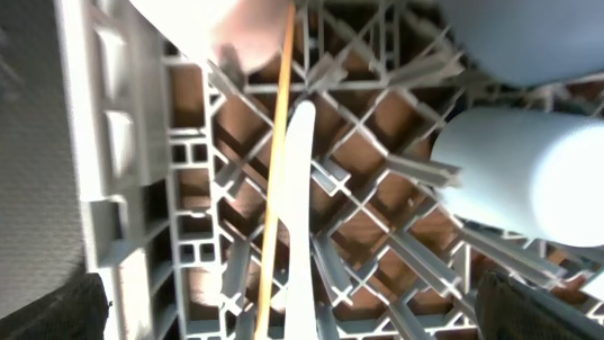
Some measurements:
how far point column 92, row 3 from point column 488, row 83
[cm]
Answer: As the crow flies, point column 92, row 3 to point column 488, row 83 is 23.1 centimetres.
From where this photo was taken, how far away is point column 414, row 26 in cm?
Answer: Judging by eye, point column 414, row 26 is 23.6 centimetres from the camera.
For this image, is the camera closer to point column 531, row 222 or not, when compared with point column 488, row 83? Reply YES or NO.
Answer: YES
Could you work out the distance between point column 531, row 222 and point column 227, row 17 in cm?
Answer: The straight-line distance between point column 531, row 222 and point column 227, row 17 is 16.0 centimetres.
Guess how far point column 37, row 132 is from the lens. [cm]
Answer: From where the picture was taken, point column 37, row 132 is about 23.5 centimetres away.
